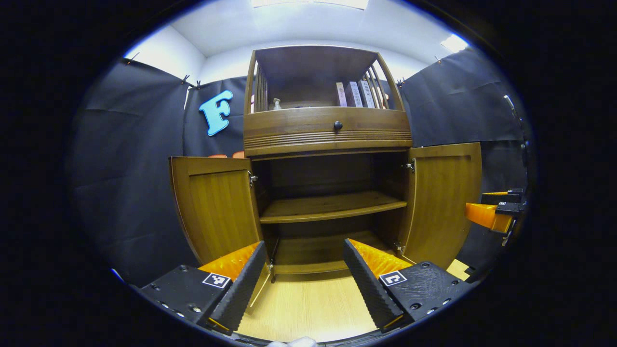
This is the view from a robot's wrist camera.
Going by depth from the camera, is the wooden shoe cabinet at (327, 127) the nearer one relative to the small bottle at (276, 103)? Yep.
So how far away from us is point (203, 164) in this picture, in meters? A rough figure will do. 0.22 meters or so.
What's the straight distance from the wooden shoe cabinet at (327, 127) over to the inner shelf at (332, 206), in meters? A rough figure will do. 0.31 meters
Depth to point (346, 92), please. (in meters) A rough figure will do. 0.65 meters or so.
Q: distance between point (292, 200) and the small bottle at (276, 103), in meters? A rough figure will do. About 0.55 meters, straight-line.
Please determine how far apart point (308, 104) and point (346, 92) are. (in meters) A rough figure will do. Approximately 0.21 meters.
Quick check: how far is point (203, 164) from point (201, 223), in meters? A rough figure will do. It comes to 0.11 meters.
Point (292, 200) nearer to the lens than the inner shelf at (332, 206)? Nope.
